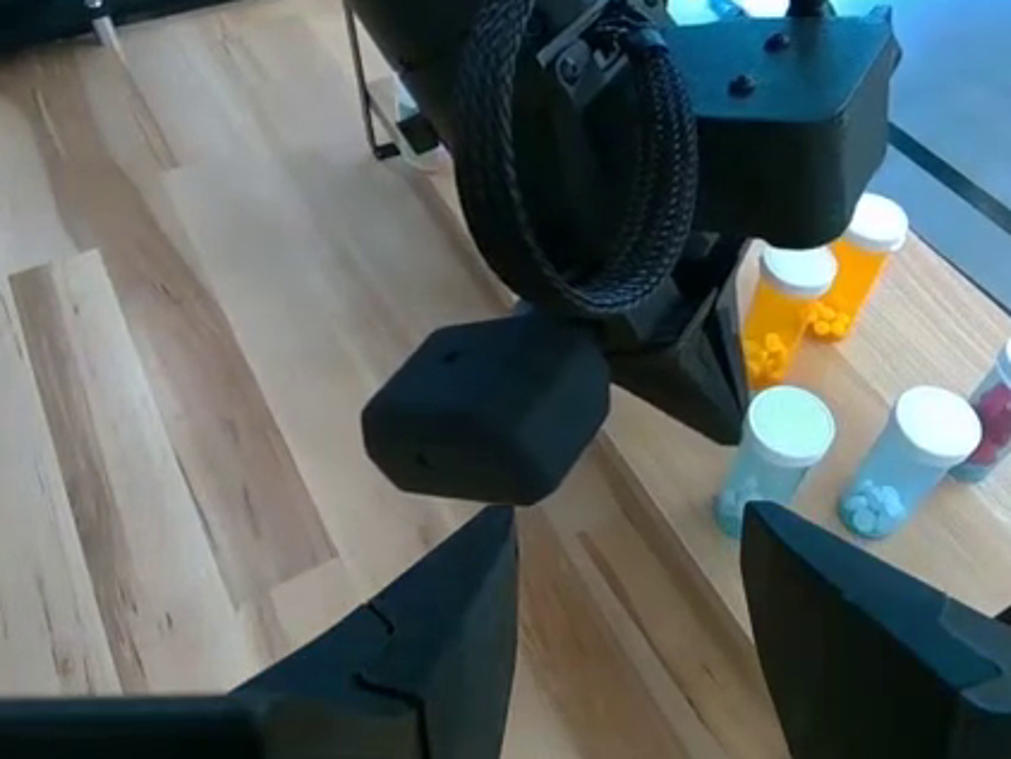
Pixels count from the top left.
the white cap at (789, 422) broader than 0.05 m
no
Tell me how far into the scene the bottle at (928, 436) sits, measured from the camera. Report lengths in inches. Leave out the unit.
9.3
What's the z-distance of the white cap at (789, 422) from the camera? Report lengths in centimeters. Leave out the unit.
23.6
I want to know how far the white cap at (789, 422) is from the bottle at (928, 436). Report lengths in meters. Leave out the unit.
0.043
